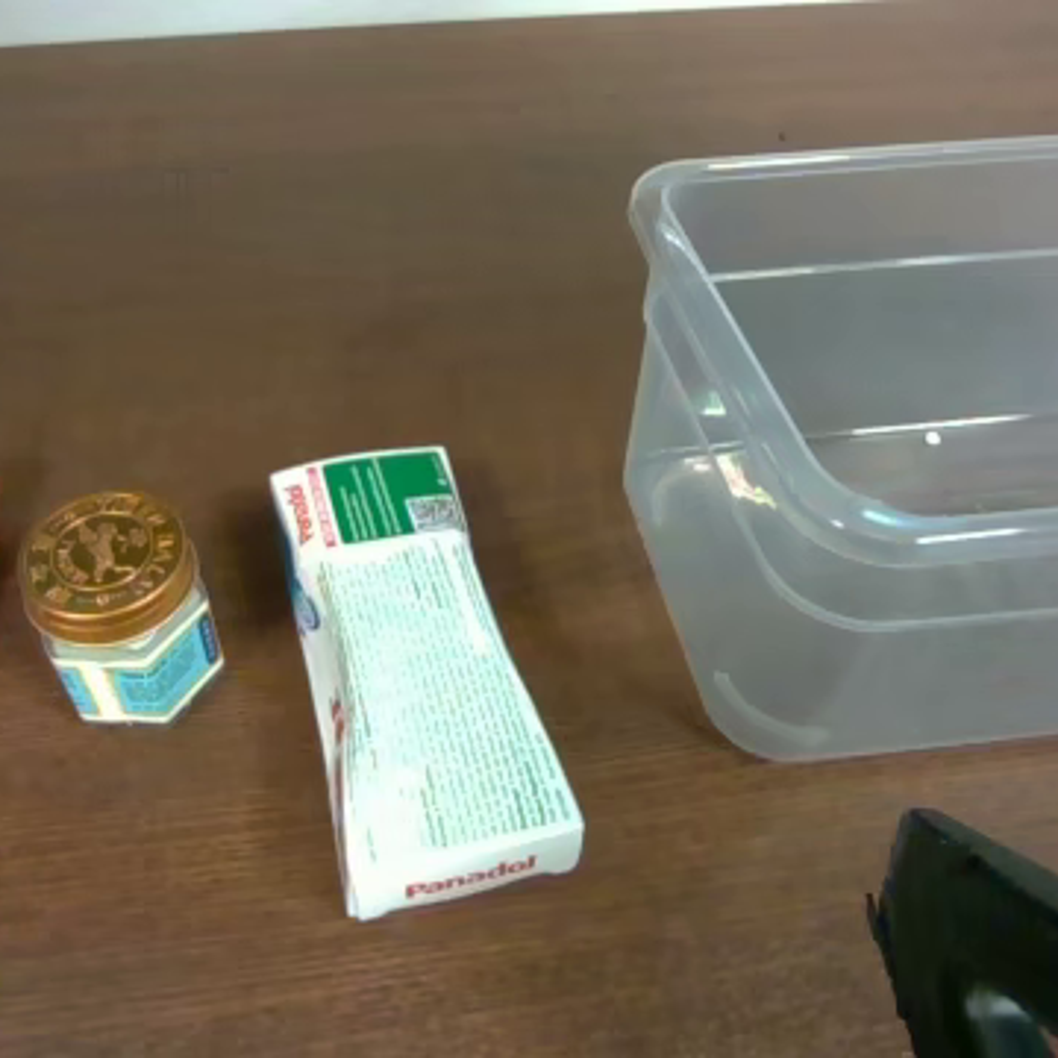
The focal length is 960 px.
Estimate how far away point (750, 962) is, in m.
0.212
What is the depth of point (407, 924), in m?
0.217
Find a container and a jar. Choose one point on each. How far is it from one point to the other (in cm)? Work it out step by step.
Container: pixel (997, 468), depth ≈ 31.3 cm
Jar: pixel (116, 601), depth ≈ 21.6 cm
Offset across the image ≈ 26.1 cm
Depth offset = 31.3 − 21.6 = 9.7 cm
Total distance = √(offset across the image² + depth offset²) = √(26.1² + 9.7²) = 27.8 cm
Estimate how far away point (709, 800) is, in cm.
23.7
